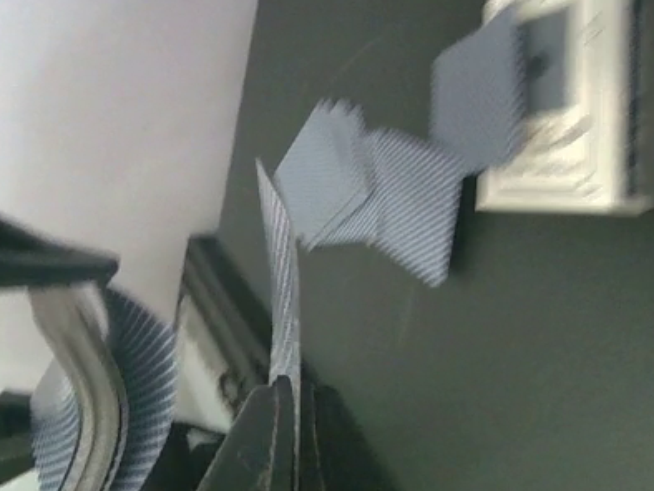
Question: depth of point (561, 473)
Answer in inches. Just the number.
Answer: 10.5

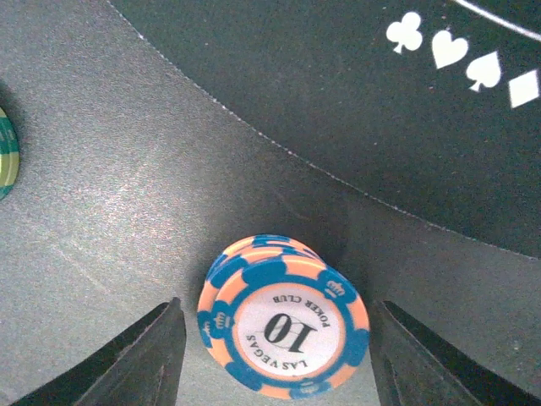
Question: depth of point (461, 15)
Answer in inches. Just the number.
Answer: 3.1

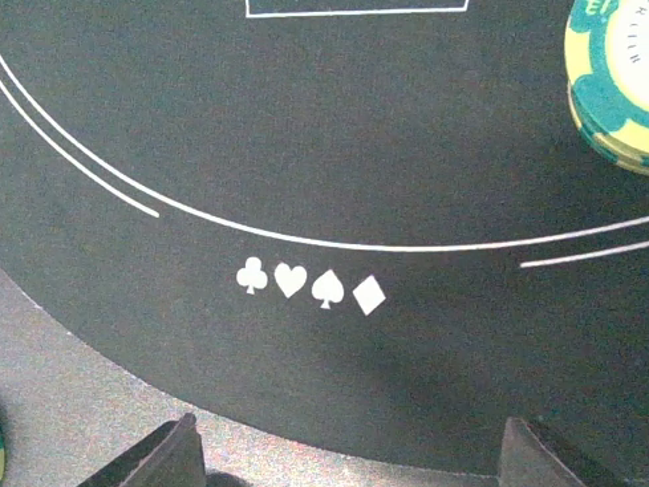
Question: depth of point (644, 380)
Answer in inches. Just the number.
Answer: 4.0

